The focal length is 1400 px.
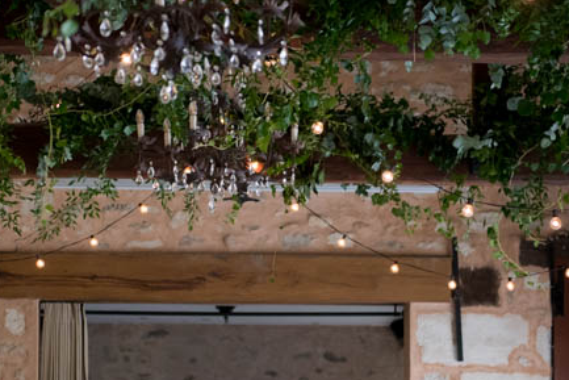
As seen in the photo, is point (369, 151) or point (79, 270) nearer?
point (369, 151)

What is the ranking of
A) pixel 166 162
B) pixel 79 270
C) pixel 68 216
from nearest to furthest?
pixel 166 162 → pixel 68 216 → pixel 79 270

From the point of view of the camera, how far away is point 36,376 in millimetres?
10693

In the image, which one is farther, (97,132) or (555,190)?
(555,190)

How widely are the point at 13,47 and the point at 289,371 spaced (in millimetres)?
9626

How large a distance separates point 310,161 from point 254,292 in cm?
300

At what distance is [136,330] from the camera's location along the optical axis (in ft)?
47.8

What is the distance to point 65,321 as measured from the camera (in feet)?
40.4

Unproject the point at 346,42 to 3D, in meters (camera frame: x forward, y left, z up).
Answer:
(5.08, -0.22, 0.53)

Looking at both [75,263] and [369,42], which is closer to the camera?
[369,42]

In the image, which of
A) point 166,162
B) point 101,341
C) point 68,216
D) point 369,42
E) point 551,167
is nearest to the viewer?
point 369,42

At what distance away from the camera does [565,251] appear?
432 inches

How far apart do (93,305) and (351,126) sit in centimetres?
648

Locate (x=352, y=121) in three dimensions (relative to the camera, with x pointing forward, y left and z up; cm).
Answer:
(770, -37, 37)

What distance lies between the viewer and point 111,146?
24.3 feet

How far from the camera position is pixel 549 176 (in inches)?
327

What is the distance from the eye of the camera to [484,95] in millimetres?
7196

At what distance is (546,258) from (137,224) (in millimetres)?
3188

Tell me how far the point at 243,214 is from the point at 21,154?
315cm

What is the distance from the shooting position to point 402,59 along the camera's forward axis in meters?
5.33

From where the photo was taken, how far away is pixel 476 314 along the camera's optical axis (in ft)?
35.6

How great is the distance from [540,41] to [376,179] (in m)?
3.05

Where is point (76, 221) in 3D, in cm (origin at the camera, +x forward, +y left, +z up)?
(1079, 161, -24)
